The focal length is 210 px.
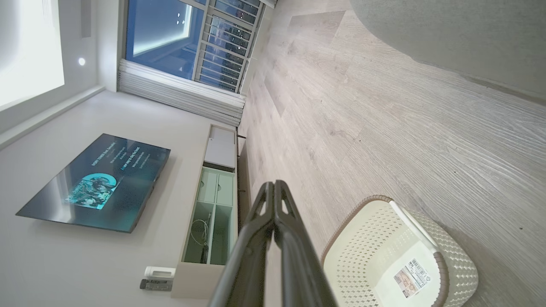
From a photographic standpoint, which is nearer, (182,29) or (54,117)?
(54,117)

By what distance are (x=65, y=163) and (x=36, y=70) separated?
145.8 cm

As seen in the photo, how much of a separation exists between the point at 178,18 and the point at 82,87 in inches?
74.12

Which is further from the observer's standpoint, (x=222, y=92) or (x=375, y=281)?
(x=222, y=92)

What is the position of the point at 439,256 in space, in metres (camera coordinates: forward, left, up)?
(0.335, -0.268, -0.164)

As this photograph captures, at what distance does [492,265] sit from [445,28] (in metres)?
0.42

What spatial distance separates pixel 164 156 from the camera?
2.40m

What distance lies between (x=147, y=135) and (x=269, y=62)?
189.2 cm

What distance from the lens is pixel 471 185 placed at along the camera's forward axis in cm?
43.3

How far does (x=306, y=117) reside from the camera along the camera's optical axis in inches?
50.61

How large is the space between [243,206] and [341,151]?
1578mm

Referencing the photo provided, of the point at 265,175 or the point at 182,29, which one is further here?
the point at 182,29

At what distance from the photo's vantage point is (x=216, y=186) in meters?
1.92

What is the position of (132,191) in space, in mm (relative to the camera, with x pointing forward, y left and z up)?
(1860, 1235, -329)

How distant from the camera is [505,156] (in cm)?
38.7

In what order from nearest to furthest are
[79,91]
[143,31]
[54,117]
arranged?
[54,117], [79,91], [143,31]

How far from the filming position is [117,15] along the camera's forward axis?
3.10m

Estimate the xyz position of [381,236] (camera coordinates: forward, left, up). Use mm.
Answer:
(550, -284, -214)

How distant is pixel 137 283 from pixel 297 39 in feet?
7.22

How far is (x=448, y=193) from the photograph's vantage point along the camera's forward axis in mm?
470

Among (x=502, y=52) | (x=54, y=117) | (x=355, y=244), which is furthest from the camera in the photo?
(x=54, y=117)

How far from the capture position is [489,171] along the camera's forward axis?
0.41 m

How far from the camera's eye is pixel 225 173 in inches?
83.71
